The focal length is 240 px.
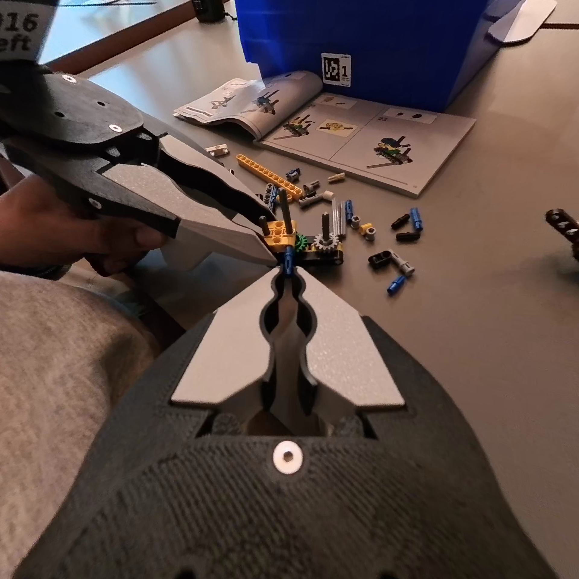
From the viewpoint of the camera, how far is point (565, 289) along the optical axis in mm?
149

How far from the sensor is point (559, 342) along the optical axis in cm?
13.5

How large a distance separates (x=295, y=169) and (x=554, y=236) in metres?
0.212

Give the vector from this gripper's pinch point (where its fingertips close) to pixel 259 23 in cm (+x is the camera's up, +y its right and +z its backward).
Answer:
(31.7, -3.8, -15.0)

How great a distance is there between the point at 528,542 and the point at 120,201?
0.167 metres

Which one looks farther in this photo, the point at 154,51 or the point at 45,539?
the point at 154,51

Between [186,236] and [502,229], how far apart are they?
0.219 m

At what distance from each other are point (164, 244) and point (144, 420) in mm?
124

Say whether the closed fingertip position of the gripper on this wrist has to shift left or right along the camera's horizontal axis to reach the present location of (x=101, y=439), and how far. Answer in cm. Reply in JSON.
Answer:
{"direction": "left", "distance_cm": 4.3}

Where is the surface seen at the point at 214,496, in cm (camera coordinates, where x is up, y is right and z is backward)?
(-3.8, -1.4, -4.4)

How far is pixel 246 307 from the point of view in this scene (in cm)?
9.8

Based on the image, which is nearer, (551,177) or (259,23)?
(551,177)

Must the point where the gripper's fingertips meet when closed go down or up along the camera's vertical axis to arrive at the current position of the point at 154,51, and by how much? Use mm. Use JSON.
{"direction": "up", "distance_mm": 529}

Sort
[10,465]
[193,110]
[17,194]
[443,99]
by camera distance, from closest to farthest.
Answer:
[10,465]
[17,194]
[443,99]
[193,110]

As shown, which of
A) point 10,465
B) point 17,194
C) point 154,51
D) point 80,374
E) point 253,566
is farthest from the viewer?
point 154,51

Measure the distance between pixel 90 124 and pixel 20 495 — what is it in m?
0.168

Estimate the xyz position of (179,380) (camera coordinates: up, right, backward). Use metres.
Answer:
(-0.026, -0.031, -0.070)

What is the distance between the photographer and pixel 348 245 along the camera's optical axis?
0.193 m

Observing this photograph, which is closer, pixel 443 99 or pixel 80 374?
pixel 80 374

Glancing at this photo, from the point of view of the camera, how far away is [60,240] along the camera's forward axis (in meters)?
0.148

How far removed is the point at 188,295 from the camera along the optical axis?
19.1 centimetres

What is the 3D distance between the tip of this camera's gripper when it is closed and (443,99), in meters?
0.260

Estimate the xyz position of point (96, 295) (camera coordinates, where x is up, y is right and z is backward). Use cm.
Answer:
(-0.5, -14.0, -17.7)

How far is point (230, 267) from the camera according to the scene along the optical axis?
19.9 cm

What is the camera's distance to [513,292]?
0.502 ft

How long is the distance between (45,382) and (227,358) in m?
0.103

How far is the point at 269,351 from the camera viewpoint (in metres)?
0.079
